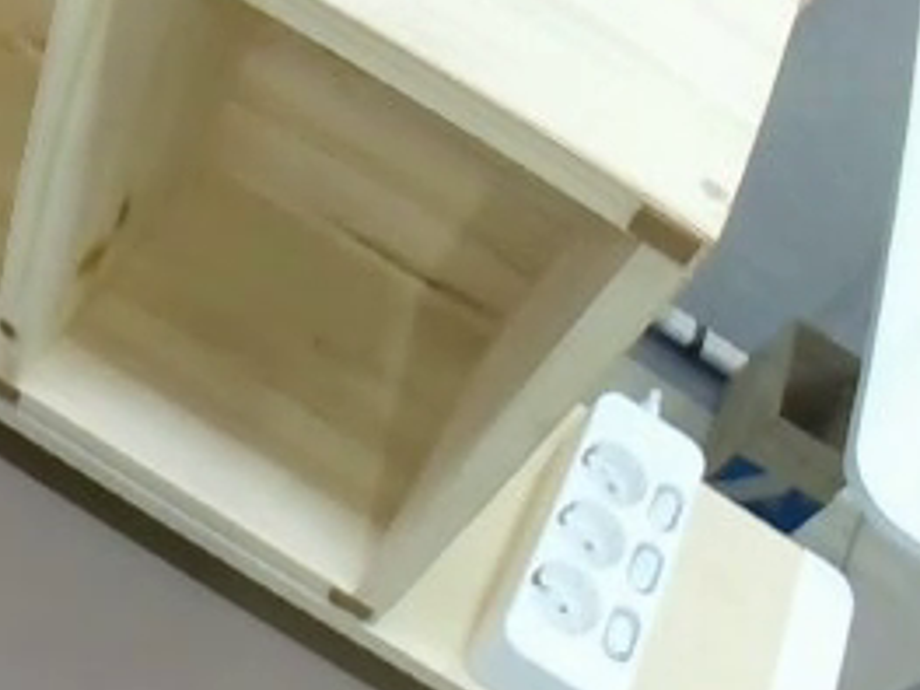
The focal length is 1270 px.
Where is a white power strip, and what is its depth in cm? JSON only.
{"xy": [571, 618], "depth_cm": 57.9}
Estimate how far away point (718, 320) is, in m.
2.340
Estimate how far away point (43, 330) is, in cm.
55.3
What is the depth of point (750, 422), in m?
2.082
